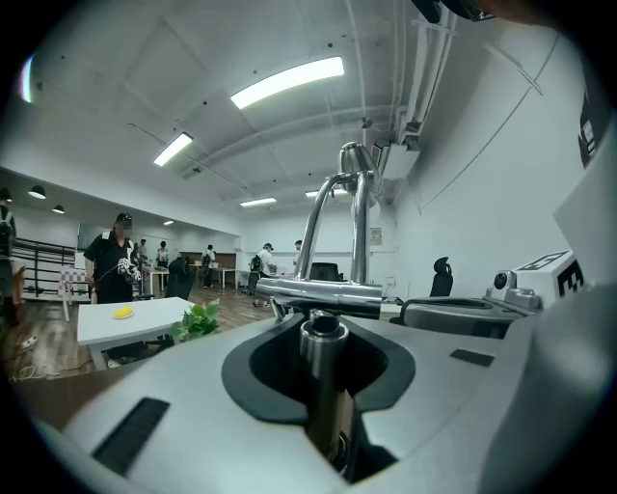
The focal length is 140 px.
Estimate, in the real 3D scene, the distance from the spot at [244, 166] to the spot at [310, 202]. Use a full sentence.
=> The 3D distance between the spot at [244, 166] and the spot at [310, 202] comes to 225 centimetres.
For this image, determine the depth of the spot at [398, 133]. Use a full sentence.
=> The z-distance from the camera to the spot at [398, 133] is 153 centimetres.
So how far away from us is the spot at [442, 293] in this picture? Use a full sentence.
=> The range from the camera to the spot at [442, 293] is 113 centimetres.
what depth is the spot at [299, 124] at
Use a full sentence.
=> In this image, the depth of the spot at [299, 124] is roughly 210 centimetres.
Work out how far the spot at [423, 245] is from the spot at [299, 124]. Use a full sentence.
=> Measured in 3D, the distance from the spot at [423, 245] to the spot at [299, 124] is 314 centimetres.
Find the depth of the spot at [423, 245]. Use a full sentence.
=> The camera sees the spot at [423, 245] at a depth of 234 centimetres.
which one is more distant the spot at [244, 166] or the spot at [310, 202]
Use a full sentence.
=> Of the spot at [244, 166] and the spot at [310, 202], the camera is farther from the spot at [310, 202].
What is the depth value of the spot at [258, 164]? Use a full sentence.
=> The z-distance from the camera to the spot at [258, 164] is 313 centimetres.
